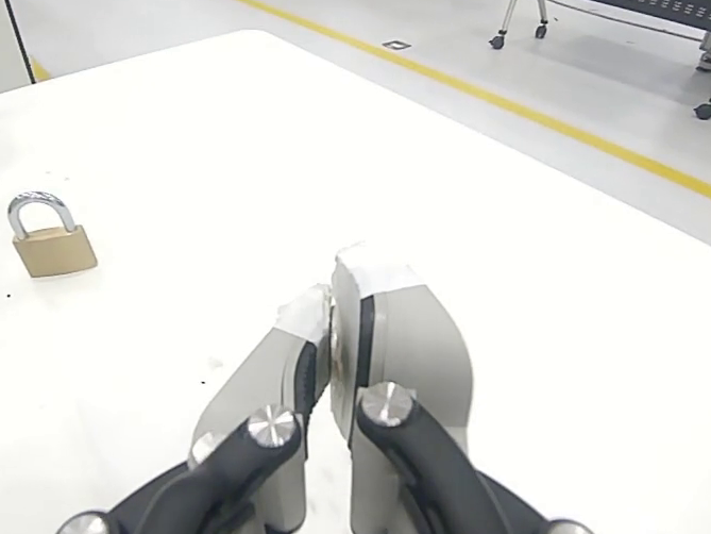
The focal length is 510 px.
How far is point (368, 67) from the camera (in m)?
2.519
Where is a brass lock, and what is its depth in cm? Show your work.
Pixel: (61, 250)
Edges: (16, 250), (74, 221)
Size in the image = √((74 − 16)² + (250 − 221)²) = 65 px
Real size ≈ 4.4 cm
Distance = focal length × real size / size in the image = 510 × 4.4 / 65 = 34.5 cm
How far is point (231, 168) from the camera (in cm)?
43.9
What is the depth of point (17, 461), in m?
0.243
